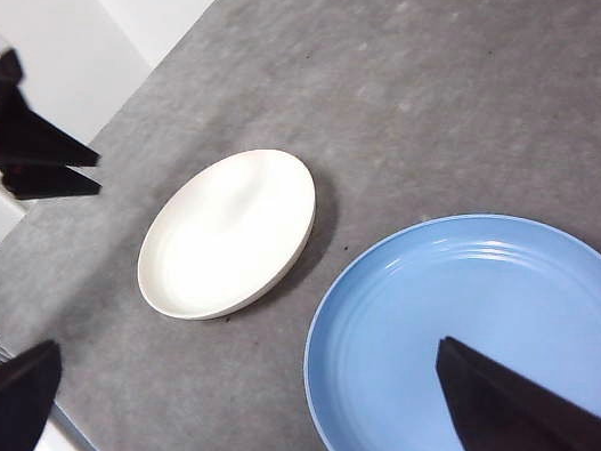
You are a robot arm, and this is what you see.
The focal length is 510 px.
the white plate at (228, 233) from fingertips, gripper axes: Left: 2.0 cm / down: 11.8 cm / forward: 37.9 cm
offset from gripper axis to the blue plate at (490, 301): Right: 15.9 cm / down: 9.4 cm
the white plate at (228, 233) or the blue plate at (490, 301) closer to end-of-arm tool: The blue plate
